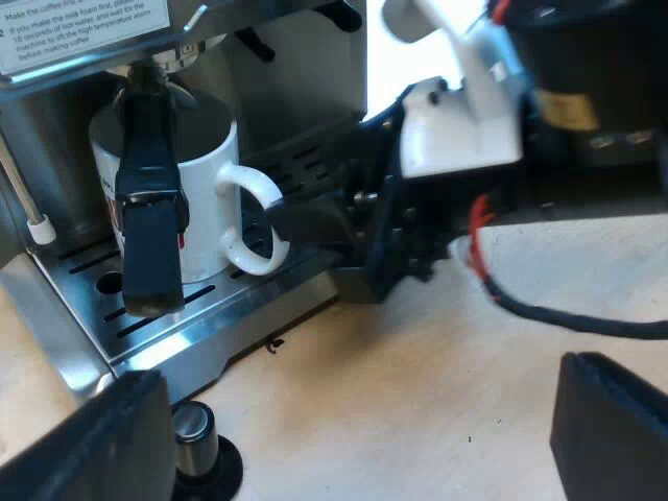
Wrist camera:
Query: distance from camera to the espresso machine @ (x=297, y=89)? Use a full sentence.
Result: From the viewpoint of this photo, the espresso machine @ (x=297, y=89) is 486 mm away.
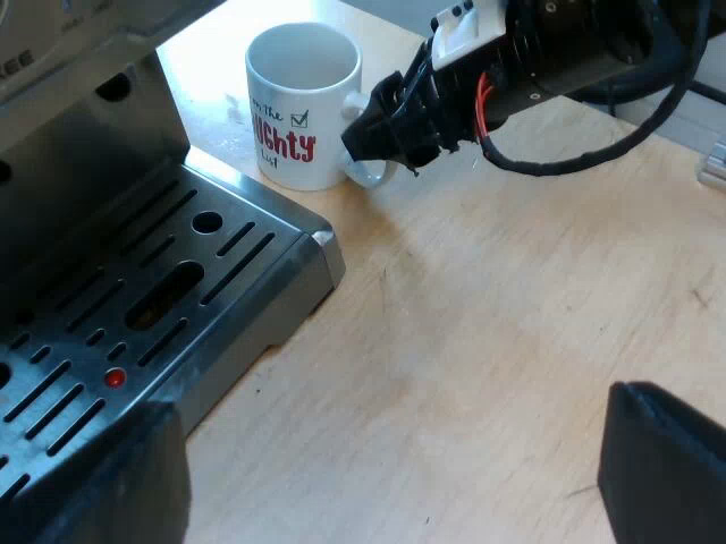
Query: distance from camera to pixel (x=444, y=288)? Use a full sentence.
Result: From the viewpoint of this photo, pixel (x=444, y=288) is 482 mm away.
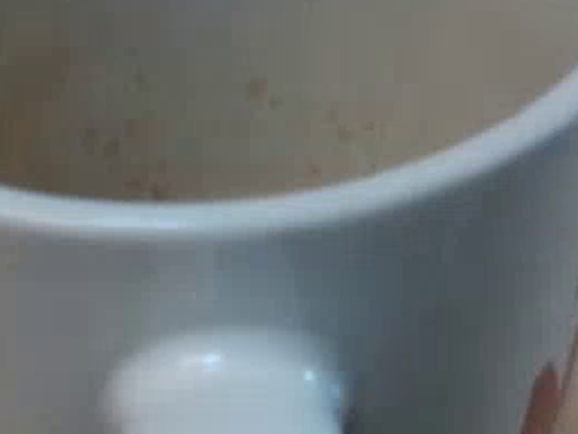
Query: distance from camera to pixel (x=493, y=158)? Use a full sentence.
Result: From the viewpoint of this photo, pixel (x=493, y=158) is 100 mm away.
